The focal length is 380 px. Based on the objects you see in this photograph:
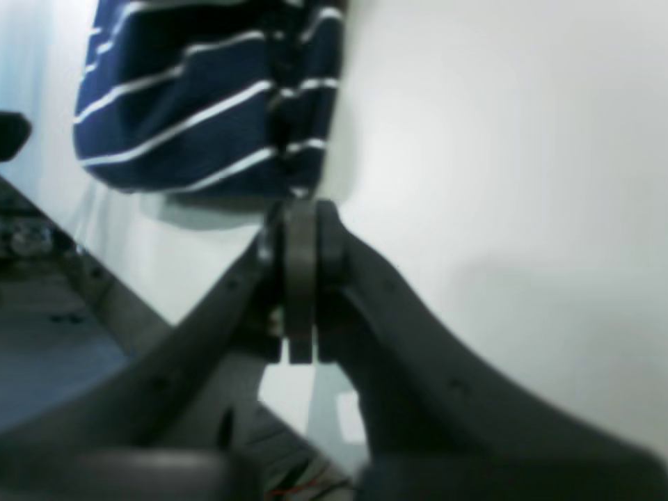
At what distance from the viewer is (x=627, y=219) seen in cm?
11.0

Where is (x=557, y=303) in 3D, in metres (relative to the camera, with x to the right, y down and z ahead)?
(0.067, 0.016, 0.120)

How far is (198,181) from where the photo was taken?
8.17 inches

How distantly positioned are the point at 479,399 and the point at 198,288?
22.2 centimetres

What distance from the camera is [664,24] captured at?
105mm

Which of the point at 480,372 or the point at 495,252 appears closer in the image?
the point at 480,372

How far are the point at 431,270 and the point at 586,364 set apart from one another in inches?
2.14

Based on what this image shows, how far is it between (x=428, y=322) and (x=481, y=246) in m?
0.07

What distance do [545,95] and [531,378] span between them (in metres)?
0.09

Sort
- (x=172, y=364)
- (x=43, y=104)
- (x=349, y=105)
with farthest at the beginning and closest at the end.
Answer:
(x=43, y=104) > (x=349, y=105) > (x=172, y=364)

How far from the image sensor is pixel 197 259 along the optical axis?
0.821 feet

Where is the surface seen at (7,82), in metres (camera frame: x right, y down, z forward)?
(-0.635, -0.327, 0.693)

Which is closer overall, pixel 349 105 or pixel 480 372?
pixel 480 372

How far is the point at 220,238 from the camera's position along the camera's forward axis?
23.4cm

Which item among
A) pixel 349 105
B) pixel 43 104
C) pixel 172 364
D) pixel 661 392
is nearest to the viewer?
pixel 172 364

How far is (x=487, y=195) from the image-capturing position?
5.23 inches

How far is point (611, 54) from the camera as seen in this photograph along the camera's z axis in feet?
0.37

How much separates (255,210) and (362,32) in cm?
10.3

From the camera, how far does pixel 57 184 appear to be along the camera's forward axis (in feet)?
1.52

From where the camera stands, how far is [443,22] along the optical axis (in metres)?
0.14

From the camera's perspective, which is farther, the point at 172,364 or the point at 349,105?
the point at 349,105

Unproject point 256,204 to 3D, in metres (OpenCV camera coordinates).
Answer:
(-0.044, -0.026, 0.213)

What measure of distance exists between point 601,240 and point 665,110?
0.120 feet
